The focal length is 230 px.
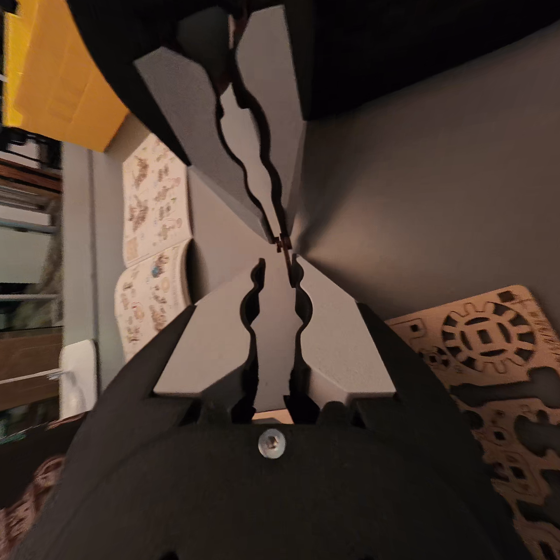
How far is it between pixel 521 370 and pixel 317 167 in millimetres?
147

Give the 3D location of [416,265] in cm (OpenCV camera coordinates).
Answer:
(7.1, -0.7, 12.1)

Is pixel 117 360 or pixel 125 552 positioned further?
pixel 117 360

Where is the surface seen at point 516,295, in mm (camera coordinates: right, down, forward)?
(98, 7, 97)

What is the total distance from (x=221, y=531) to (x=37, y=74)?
434 mm

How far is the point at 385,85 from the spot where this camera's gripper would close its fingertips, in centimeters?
11.2

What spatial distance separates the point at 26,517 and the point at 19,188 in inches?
112.73

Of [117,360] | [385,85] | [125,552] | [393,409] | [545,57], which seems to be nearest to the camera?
[125,552]

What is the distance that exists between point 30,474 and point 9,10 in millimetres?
2674

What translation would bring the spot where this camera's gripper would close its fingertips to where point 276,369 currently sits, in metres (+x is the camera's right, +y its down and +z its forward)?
(-0.002, 0.078, 0.015)

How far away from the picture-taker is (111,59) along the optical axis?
9.1 cm

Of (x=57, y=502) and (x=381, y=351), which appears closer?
(x=57, y=502)

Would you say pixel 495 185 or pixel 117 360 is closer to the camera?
pixel 495 185

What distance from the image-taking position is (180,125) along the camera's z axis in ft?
0.349

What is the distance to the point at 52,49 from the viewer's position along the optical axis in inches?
9.65

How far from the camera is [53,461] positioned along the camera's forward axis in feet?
0.816

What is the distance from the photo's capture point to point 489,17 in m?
0.098

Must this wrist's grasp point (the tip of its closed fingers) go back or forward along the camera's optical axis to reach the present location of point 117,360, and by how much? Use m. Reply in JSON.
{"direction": "forward", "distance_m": 0.164}

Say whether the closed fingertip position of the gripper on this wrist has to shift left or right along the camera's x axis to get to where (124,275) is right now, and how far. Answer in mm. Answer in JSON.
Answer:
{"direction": "left", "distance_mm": 192}

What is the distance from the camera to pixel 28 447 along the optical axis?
238 millimetres

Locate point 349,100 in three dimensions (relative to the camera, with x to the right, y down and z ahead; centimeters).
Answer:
(4.1, -10.7, 14.0)

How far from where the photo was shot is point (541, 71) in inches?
3.89

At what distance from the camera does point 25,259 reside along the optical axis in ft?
10.600

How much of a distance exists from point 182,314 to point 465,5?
0.572 feet

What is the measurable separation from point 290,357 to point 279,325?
0.023m

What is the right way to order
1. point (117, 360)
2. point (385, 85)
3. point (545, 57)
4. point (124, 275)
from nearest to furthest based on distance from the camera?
point (545, 57)
point (385, 85)
point (124, 275)
point (117, 360)

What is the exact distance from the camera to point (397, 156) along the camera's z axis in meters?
0.129
